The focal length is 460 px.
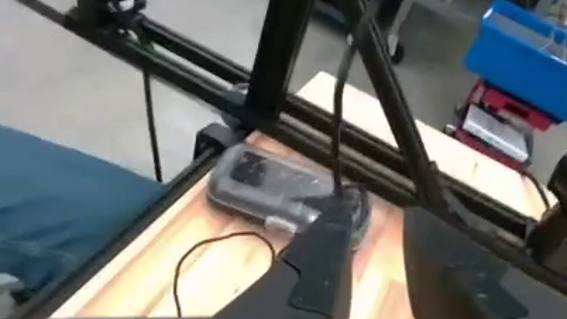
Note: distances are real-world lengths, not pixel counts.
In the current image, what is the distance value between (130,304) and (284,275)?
32.3cm

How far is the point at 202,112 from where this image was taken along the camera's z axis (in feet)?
5.509

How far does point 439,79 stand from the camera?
2348 millimetres

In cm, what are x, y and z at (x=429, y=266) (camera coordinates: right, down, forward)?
(2.7, 1.9, 8.1)

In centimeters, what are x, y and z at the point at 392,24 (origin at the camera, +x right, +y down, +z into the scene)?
(57.0, -70.0, 229.9)

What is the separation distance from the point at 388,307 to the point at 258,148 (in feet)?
0.652

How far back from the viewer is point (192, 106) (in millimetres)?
1689

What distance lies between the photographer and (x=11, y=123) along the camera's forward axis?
4.716ft

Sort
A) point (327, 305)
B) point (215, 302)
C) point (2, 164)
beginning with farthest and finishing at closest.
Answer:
point (2, 164) → point (215, 302) → point (327, 305)

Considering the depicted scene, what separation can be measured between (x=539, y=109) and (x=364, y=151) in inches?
60.79

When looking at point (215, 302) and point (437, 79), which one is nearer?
point (215, 302)

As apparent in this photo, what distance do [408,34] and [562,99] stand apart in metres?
1.194

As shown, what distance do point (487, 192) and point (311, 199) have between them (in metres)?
0.259

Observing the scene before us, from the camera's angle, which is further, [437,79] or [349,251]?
[437,79]

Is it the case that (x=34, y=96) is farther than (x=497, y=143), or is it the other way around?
(x=497, y=143)

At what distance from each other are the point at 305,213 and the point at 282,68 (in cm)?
15.7

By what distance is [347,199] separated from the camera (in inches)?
17.78

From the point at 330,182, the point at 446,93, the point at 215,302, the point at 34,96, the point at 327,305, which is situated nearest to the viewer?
the point at 327,305

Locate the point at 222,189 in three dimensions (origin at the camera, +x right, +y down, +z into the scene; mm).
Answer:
(-54, 27, 427)

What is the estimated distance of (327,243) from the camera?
0.082 meters

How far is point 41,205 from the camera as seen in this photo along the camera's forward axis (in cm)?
51.8

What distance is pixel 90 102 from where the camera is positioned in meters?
1.583

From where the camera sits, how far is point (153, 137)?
0.679 metres
